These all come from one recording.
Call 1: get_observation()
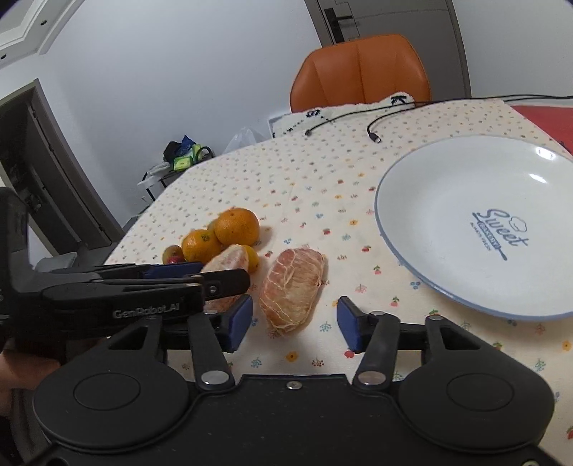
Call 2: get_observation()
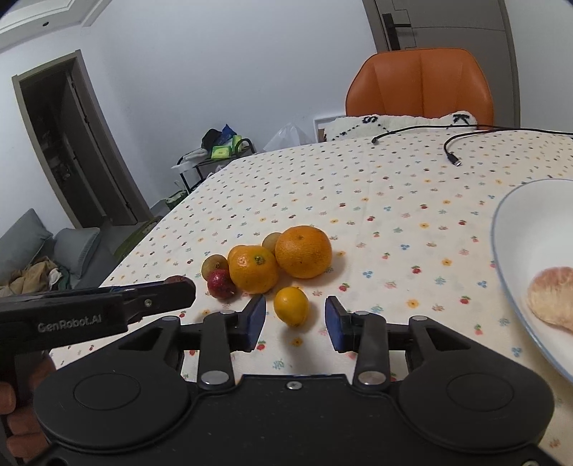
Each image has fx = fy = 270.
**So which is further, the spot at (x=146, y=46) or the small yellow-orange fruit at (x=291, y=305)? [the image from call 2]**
the spot at (x=146, y=46)

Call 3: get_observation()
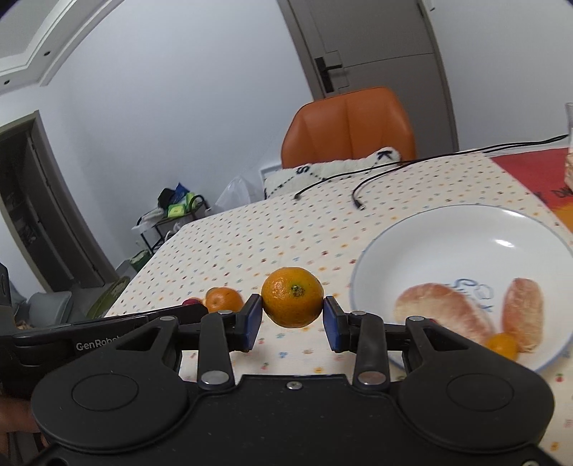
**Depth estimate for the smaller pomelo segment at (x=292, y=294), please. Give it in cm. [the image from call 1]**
17.8cm

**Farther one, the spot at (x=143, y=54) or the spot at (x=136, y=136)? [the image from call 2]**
the spot at (x=136, y=136)

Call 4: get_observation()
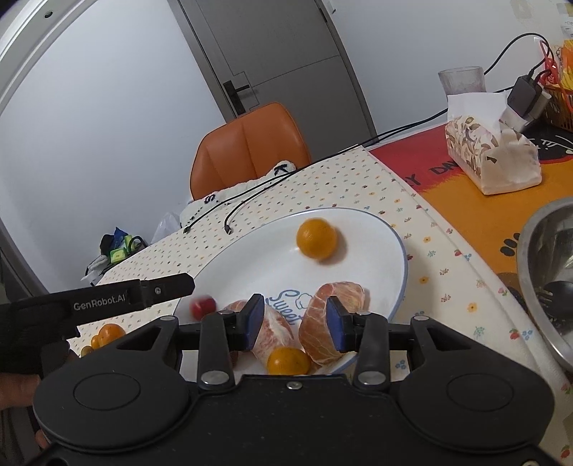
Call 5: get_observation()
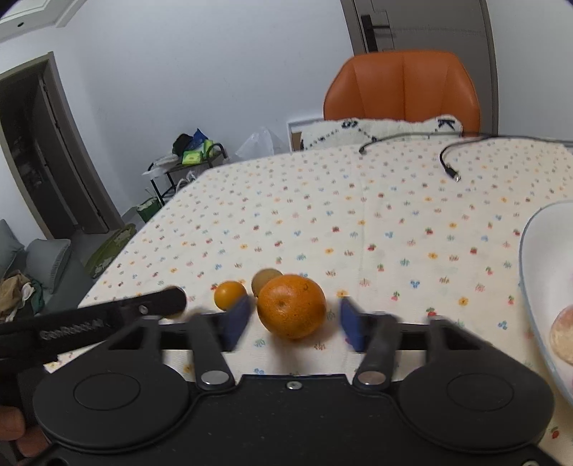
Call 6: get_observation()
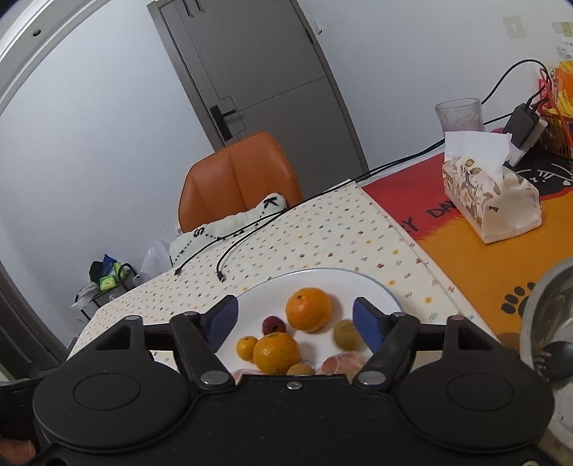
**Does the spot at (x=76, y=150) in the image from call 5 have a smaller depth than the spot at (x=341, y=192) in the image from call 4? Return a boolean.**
false

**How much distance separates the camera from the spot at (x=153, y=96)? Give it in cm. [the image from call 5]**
161.6cm

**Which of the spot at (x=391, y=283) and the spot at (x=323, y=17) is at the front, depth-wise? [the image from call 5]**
the spot at (x=391, y=283)

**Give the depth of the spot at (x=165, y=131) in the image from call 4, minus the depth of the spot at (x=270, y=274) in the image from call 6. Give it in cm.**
115.1cm

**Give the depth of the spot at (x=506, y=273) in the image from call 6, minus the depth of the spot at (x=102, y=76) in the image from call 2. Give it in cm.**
-158.0cm

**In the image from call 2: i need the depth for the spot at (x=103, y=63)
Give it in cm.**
168.8cm

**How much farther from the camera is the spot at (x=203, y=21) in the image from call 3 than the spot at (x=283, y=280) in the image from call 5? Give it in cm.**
110.3cm

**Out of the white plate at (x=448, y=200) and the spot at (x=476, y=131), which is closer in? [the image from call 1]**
the white plate at (x=448, y=200)

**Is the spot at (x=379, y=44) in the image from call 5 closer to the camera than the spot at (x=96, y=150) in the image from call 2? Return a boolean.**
true

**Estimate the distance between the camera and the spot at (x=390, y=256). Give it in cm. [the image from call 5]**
20.4cm

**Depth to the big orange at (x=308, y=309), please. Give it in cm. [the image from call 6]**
22.5cm

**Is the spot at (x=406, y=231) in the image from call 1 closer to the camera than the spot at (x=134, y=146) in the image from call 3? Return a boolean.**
true

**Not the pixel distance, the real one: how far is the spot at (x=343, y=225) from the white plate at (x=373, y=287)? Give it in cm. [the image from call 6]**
19.5cm

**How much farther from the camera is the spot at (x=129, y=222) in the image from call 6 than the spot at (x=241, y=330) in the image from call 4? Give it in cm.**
154.8cm

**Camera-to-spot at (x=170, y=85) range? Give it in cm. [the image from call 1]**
156.0cm

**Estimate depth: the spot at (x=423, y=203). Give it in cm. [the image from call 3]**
35.1cm

